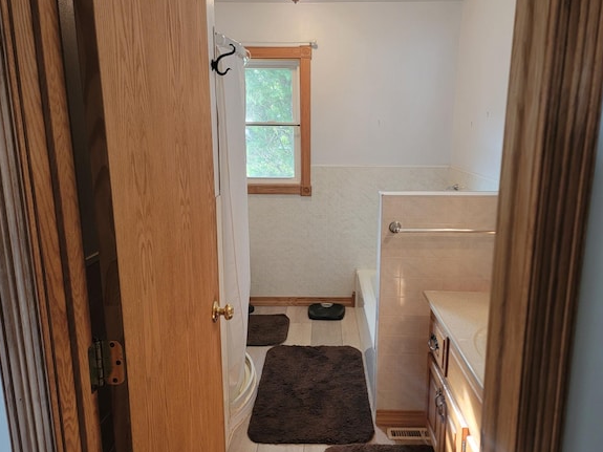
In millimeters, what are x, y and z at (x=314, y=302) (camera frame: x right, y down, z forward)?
(115, 688, 3825)

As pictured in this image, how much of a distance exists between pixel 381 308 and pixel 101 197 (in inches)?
67.3

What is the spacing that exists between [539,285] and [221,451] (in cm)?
126

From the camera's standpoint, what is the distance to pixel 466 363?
148 cm

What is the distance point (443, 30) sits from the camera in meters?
3.29

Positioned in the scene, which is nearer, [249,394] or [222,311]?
[222,311]

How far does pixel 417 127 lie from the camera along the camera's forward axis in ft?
11.4

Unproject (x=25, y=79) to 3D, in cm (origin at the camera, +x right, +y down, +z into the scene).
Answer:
(-36, -19, 56)

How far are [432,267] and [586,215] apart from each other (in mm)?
1516

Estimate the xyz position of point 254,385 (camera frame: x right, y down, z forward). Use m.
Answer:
(-0.27, 0.93, 2.49)

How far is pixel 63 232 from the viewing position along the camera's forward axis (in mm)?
630

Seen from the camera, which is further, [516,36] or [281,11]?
[281,11]

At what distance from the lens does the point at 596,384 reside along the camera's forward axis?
2.09 ft

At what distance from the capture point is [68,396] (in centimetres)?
65

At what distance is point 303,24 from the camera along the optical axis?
337cm

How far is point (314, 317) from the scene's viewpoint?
357 centimetres

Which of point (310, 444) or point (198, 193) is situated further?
point (310, 444)

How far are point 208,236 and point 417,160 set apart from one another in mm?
2613

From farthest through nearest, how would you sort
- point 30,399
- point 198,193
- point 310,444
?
point 310,444 → point 198,193 → point 30,399

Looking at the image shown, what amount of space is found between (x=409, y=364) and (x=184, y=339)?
59.5 inches

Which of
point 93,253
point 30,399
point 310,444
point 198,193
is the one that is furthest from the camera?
point 310,444

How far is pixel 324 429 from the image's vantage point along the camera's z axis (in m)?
2.25

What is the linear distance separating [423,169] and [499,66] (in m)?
1.16
